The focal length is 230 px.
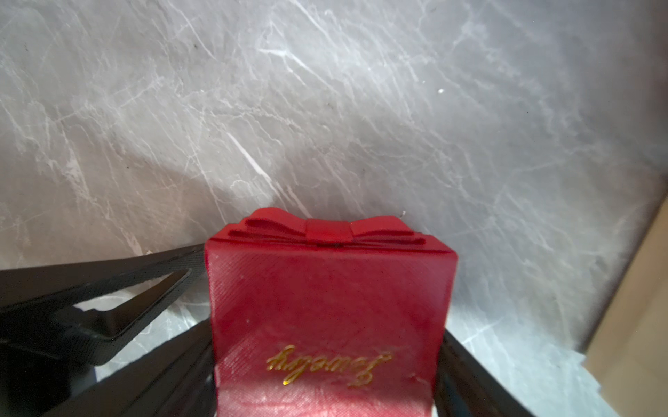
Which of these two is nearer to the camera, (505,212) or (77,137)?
(505,212)

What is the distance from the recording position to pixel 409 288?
80 mm

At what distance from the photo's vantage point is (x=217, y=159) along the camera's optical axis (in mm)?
127

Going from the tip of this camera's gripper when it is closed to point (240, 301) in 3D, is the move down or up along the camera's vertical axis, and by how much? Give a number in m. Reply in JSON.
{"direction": "up", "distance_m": 0.020}

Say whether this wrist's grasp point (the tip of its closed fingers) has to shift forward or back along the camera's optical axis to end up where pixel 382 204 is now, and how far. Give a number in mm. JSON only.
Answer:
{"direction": "forward", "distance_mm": 19}

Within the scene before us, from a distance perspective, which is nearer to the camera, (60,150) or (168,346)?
(168,346)

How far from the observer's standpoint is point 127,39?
4.94 inches

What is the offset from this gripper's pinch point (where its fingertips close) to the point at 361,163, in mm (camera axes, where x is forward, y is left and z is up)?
(17, -16, 69)

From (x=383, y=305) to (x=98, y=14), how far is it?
0.649 ft

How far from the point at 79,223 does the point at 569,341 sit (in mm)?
283

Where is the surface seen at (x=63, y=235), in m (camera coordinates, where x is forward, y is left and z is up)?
(0.159, 0.179, -0.020)

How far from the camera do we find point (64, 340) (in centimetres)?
10.0

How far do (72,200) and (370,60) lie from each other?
0.20 meters

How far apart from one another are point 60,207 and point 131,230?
5.7cm

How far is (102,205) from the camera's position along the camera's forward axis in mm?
148

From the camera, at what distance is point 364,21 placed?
0.10 meters

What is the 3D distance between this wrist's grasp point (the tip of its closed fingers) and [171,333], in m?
0.12

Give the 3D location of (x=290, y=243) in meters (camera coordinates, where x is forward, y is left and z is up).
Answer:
(0.081, 0.013, -0.013)

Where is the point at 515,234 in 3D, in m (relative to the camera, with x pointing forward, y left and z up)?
(0.104, -0.084, -0.013)

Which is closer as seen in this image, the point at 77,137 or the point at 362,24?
the point at 362,24

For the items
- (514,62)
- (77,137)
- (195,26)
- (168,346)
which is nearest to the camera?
(168,346)

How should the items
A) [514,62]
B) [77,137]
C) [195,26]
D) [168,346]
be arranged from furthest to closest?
[77,137], [195,26], [514,62], [168,346]

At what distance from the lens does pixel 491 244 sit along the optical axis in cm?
10.7

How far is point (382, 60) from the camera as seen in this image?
10.3 cm

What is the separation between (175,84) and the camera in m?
0.12

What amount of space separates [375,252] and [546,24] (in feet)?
0.35

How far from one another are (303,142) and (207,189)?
2.42 inches
